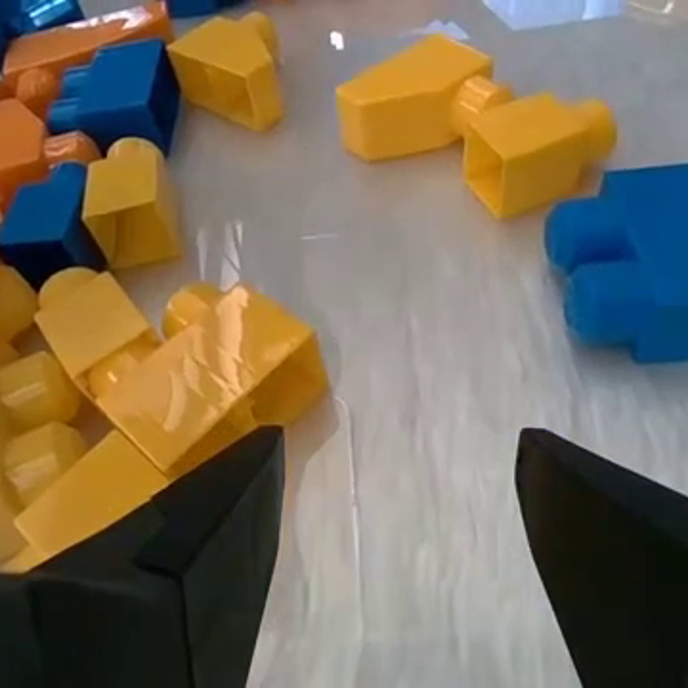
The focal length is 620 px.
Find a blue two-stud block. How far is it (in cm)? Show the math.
Location: (119, 96)
Endpoints: (60, 94), (179, 97)
Size in pixels = sqrt((179 - 60)**2 + (97 - 94)**2) = 119 px
True size ~ 6.2 cm
Depth = focal length * true size / size in pixels = 620 * 6.2 / 119 = 32.3 cm
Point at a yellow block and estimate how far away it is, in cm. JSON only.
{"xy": [226, 54], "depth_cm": 31.0}
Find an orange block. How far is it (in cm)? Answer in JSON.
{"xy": [56, 48], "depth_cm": 34.5}
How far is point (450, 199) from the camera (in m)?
0.269
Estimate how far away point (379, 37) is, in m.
0.357
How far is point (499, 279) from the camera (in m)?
0.239
